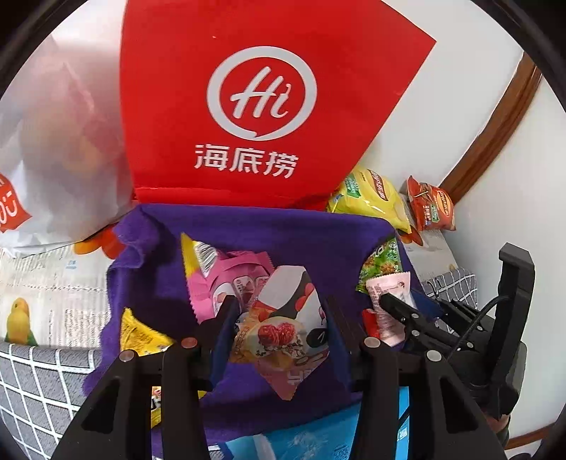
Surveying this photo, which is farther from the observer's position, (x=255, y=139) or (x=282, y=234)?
(x=282, y=234)

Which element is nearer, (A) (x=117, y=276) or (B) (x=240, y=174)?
(A) (x=117, y=276)

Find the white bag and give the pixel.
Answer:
(57, 149)

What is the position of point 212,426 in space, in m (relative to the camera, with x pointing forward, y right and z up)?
(0.121, -0.053, -0.143)

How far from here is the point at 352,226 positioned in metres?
0.277

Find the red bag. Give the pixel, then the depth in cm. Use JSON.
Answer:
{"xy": [269, 106], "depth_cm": 14.4}

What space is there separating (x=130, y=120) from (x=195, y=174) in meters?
0.083

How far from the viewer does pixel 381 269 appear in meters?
0.240

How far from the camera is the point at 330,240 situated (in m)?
0.272

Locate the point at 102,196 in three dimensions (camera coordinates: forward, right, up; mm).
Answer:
(165, -182, 51)

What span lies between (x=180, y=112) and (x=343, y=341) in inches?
7.08

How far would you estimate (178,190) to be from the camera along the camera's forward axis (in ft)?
0.646

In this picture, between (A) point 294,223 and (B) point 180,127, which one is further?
(A) point 294,223

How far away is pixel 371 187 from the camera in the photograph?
1.034 feet

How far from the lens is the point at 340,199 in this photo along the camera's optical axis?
28.0 centimetres

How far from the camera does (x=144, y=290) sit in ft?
0.527

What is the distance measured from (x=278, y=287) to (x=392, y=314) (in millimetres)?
154

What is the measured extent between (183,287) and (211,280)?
0.079 m

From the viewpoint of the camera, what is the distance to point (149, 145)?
14.7cm
